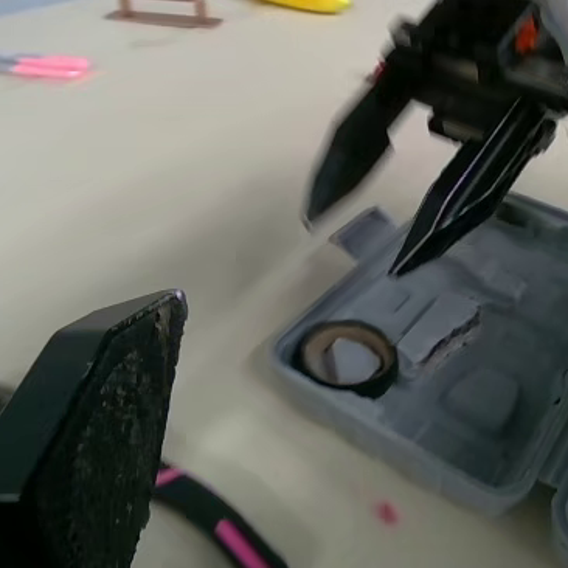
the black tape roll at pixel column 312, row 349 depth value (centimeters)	26.6
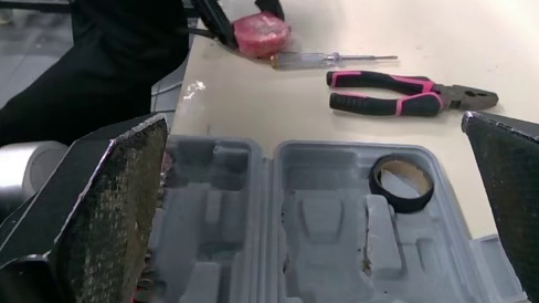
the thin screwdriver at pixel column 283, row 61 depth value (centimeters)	41.7
